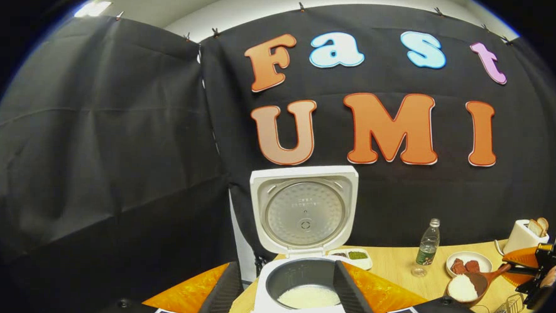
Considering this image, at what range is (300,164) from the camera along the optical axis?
0.915 metres

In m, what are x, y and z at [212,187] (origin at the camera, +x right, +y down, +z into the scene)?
(-0.339, 0.173, 0.977)

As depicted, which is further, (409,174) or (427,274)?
(409,174)

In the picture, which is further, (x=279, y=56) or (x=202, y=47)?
(x=202, y=47)

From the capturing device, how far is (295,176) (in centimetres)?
42.5

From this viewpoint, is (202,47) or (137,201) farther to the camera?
(202,47)

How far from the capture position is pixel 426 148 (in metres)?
0.615

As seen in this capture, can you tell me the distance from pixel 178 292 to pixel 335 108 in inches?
32.97

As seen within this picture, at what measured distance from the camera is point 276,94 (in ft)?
3.086

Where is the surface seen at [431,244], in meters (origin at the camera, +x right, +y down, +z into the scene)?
(0.460, 0.273, 0.413)

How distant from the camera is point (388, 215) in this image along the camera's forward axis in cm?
71.1

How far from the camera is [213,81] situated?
1107 mm

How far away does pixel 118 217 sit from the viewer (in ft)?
1.483

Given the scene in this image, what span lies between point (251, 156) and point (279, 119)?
292 millimetres

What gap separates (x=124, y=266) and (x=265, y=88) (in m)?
1.050

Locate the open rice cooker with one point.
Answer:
[303, 308]

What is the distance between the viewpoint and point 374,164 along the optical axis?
73.3cm

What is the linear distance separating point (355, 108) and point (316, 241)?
585 millimetres
